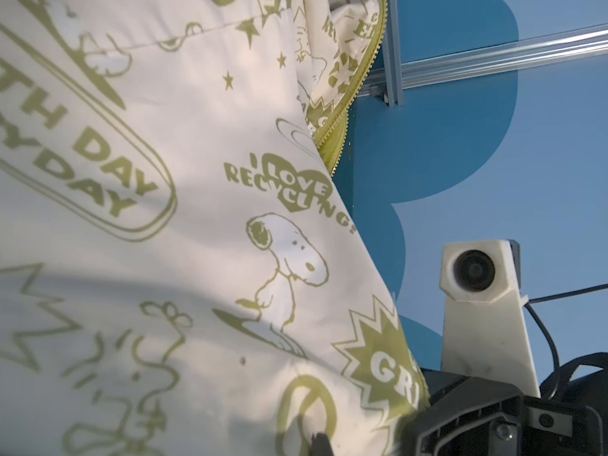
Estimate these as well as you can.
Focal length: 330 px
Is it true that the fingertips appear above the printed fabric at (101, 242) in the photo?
No
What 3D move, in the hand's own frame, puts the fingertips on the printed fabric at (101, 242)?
Left: 0.052 m / up: 0.054 m / forward: 0.017 m
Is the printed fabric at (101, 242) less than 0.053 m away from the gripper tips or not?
No
